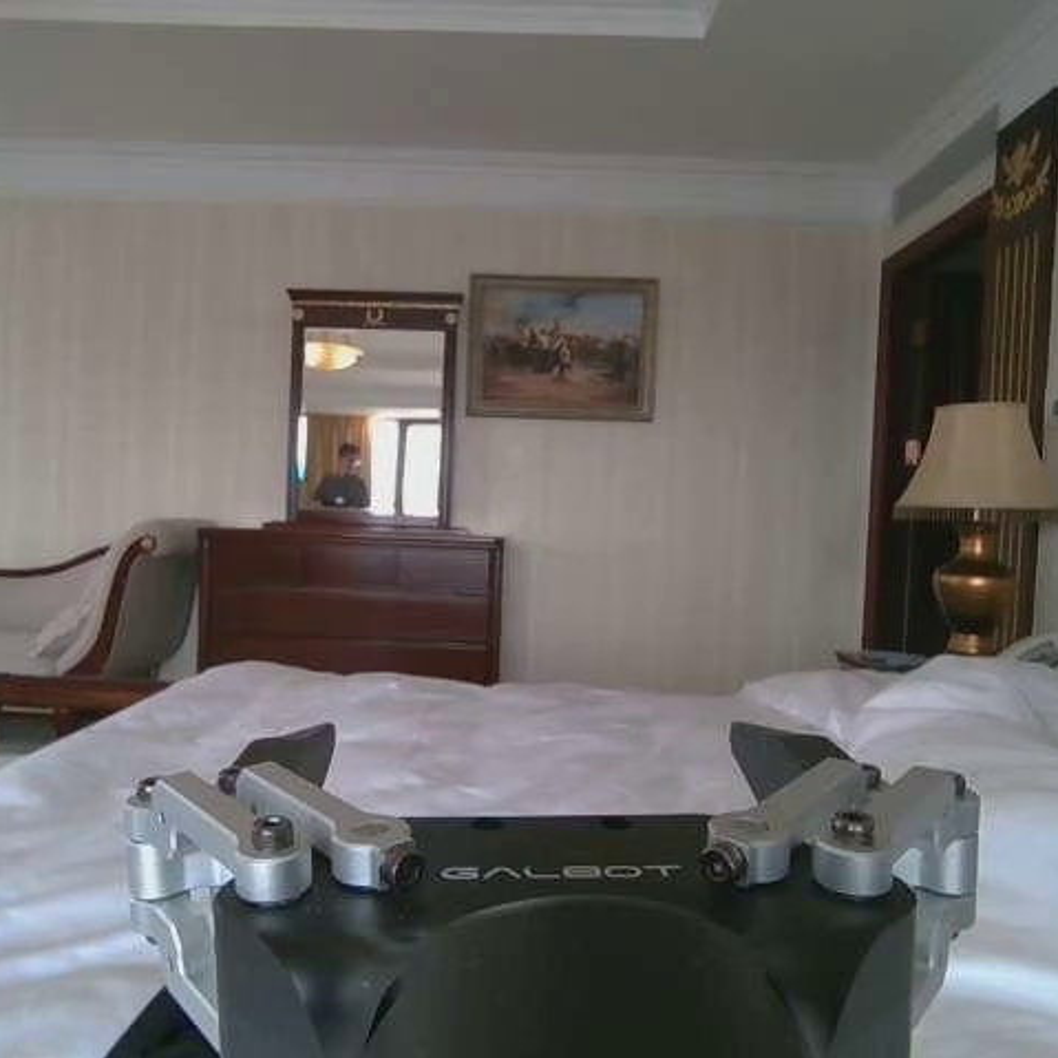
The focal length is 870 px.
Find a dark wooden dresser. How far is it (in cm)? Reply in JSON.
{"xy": [319, 597], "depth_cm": 326.8}
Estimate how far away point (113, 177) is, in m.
3.705
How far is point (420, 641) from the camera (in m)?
3.269
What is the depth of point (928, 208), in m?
3.275
